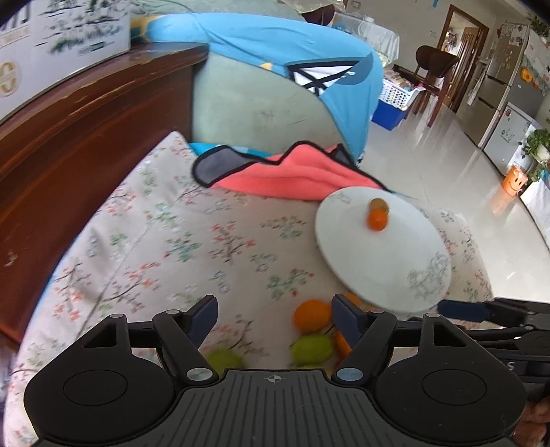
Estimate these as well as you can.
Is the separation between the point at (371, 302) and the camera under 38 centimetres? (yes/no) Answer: yes
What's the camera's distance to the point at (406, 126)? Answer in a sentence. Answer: The point at (406, 126) sits about 177.7 centimetres away.
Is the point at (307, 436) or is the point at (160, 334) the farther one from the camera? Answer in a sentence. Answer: The point at (160, 334) is further.
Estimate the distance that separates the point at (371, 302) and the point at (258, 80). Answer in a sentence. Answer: My estimate is 36.2 centimetres.
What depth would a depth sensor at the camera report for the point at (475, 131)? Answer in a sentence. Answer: It's roughly 220.6 centimetres from the lens.
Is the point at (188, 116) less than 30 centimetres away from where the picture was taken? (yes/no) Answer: no
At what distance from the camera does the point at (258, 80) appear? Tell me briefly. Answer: Estimated at 35.8 centimetres.
